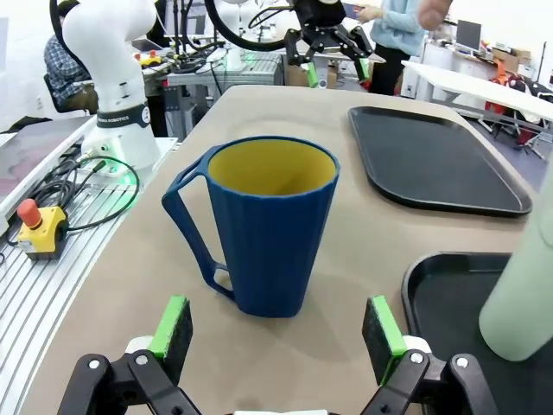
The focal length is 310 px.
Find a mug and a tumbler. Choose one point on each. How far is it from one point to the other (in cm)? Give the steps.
Mug: pixel (272, 225), depth: about 15.9 cm
Tumbler: pixel (527, 295), depth: about 15.4 cm
Difference across the image: about 17.6 cm
Depth difference = 15.9 - 15.4 = 0.5 cm
Straight-line distance = sqrt(difference across the image^2 + depth difference^2) = sqrt(17.6^2 + 0.5^2) = 17.6 cm
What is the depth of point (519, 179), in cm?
43.1
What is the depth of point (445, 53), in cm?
305.7
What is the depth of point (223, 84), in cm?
162.1
